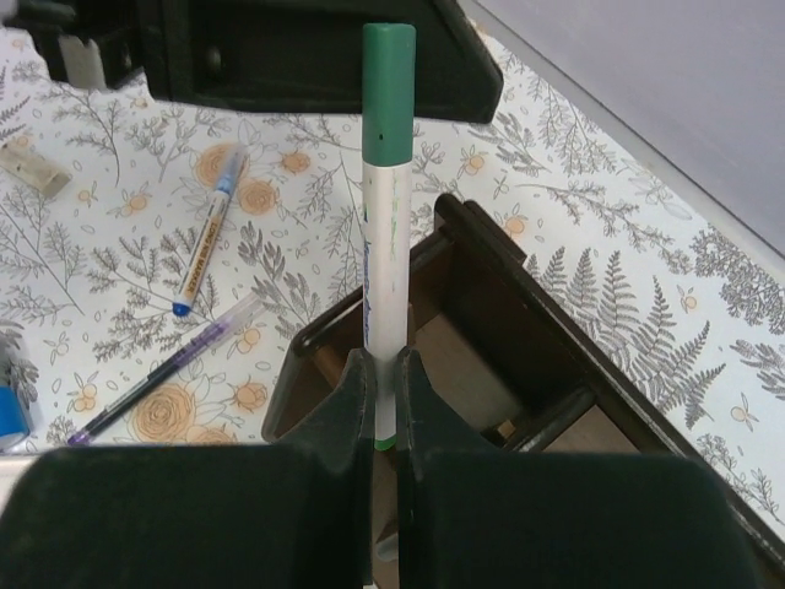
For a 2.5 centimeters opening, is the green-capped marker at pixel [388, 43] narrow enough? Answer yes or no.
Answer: Yes
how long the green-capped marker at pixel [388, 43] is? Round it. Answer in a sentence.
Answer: The physical length of the green-capped marker at pixel [388, 43] comes to roughly 11 centimeters.
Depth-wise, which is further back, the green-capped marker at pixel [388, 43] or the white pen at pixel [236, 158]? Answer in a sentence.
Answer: Of the green-capped marker at pixel [388, 43] and the white pen at pixel [236, 158], the more distant from the viewpoint is the white pen.
